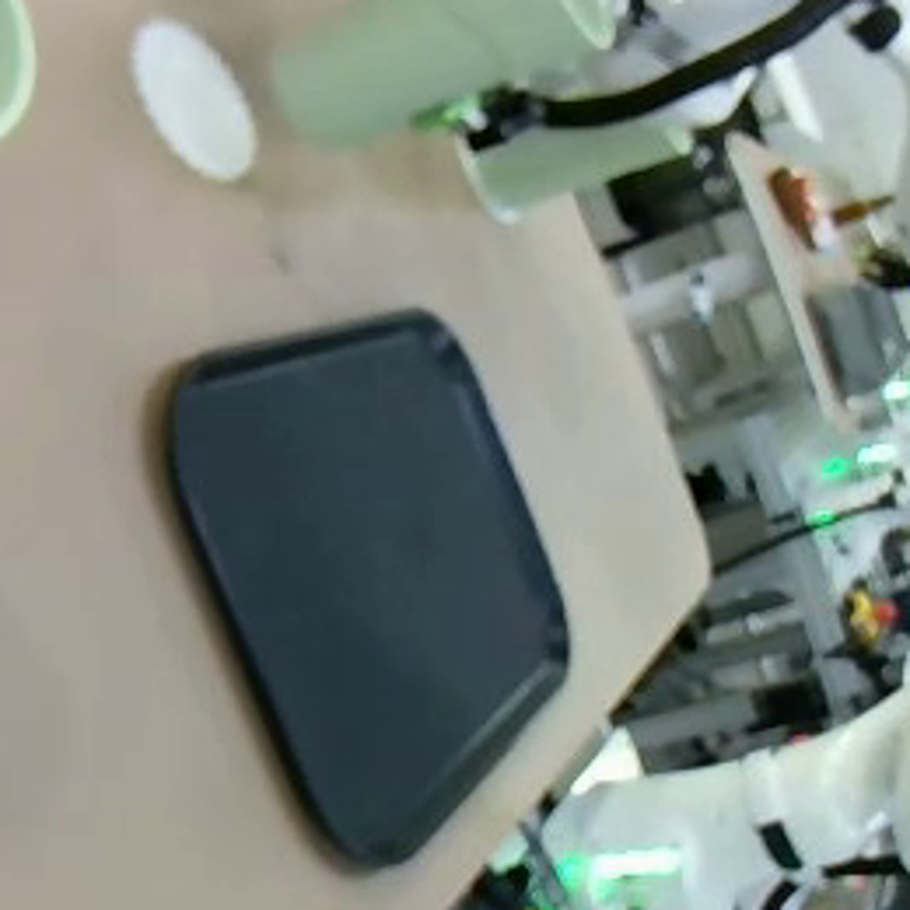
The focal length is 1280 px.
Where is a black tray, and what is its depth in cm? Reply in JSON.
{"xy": [355, 512], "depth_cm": 68.9}
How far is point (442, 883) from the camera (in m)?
0.660
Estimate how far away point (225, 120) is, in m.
0.685
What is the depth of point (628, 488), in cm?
108.7
